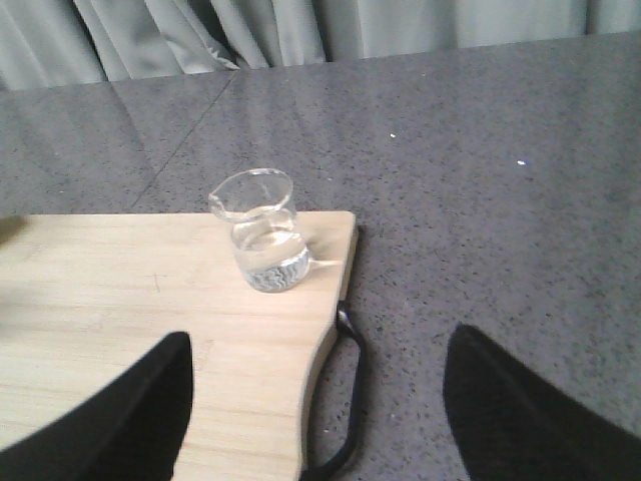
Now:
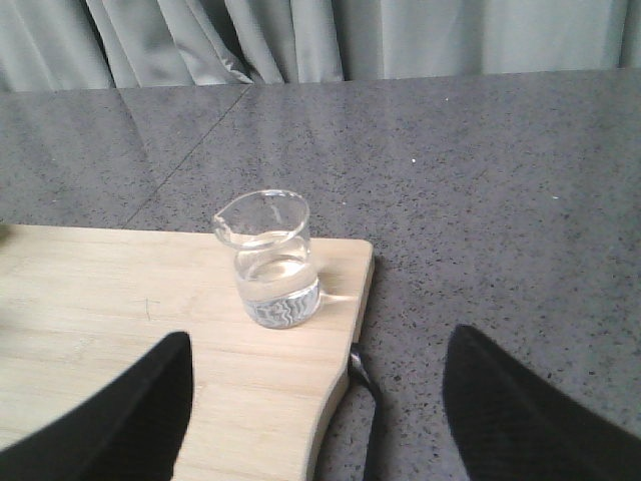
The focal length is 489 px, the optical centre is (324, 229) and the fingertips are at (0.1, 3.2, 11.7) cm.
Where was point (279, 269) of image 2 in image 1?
[270, 239]
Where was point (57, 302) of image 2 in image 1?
[75, 281]
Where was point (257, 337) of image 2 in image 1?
[255, 300]
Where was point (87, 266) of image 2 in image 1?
[99, 248]
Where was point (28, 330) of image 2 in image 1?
[52, 306]
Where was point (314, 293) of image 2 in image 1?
[304, 259]
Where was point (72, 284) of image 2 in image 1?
[87, 264]
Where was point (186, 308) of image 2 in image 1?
[191, 279]
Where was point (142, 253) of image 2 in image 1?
[148, 234]
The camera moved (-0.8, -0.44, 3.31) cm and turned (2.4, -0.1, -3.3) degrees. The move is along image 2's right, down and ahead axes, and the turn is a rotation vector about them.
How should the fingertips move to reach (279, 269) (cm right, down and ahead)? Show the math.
Match in image 1: (270, 239)
Lens distortion: small
Without the rotation = (270, 239) rotated by (-2.4, 0.1, 3.3) degrees = (270, 256)
Shift in y = 256 − 269 = -13 px
Pixels from centre = 256 − 229 = 27 px
Depth = (focal length × move down − pixels from centre × move ahead) / shift = (489 × (-0.44) − 27 × 3.31) / (-13) = (-215.16 − 89.37) / (-13) = -304.53 / (-13) = 23.4 cm
Right of the camera = (x − centre x) × depth / focal length = (279 − 324) × 23.4 / 489 = -2.2 cm
Down from the camera = (y − centre y) × depth / focal length = (269 − 229) × 23.4 / 489 = 1.9 cm
From the fingertips = (right, down, depth) − fingertips = (-2.2, 1.9, 23.4) − (0.1, 3.2, 11.7) = (-2.3, -1.3, 11.7) cm
Between the fingers? no
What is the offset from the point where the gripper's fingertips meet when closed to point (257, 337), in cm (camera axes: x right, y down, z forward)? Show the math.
Match in image 1: (255, 300)
Lens distortion: small
Without the rotation = (255, 300) rotated by (-2.4, 0.1, 3.3) degrees = (251, 317)
Shift in y = 317 − 337 = -20 px
Pixels from centre = 317 − 229 = 88 px
Depth = (focal length × move down − pixels from centre × move ahead) / shift = (489 × (-0.44) − 88 × 3.31) / (-20) = (-215.16 − 291.28) / (-20) = -506.44 / (-20) = 25.3 cm
Right of the camera = (x − centre x) × depth / focal length = (257 − 324) × 25.3 / 489 = -3.5 cm
Down from the camera = (y − centre y) × depth / focal length = (337 − 229) × 25.3 / 489 = 5.6 cm
From the fingertips = (right, down, depth) − fingertips = (-3.5, 5.6, 25.3) − (0.1, 3.2, 11.7) = (-3.6, 2.4, 13.6) cm
Between the fingers? no
